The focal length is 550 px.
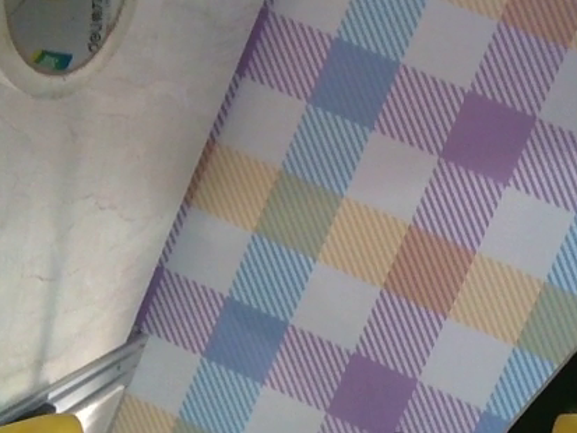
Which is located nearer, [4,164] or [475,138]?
[4,164]

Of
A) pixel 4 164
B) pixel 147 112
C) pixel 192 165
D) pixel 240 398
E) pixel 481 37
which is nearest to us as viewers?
pixel 4 164

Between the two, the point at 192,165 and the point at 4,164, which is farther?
the point at 192,165

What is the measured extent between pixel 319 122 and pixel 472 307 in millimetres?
298

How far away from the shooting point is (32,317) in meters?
0.414

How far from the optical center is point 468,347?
2.177 ft

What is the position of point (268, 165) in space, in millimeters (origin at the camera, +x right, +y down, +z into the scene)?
(-24, -64, 696)

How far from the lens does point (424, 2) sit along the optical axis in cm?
66.5

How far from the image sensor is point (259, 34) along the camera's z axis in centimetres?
69.5

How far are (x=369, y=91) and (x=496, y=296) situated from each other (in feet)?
0.972

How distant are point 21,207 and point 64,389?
252mm

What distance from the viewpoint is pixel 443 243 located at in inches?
26.25

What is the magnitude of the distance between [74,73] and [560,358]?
626 mm

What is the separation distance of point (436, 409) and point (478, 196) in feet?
0.889

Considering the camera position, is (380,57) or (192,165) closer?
(192,165)

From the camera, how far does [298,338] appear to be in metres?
0.695

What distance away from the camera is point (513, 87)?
2.136 feet

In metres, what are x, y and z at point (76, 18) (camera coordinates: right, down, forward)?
(-0.103, -0.096, 0.273)

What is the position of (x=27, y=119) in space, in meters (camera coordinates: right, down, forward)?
(-0.148, -0.055, 0.318)

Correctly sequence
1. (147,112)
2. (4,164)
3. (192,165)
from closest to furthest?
(4,164) → (147,112) → (192,165)

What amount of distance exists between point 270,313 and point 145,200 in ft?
0.815

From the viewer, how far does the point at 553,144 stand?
645 mm

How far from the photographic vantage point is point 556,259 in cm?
64.6
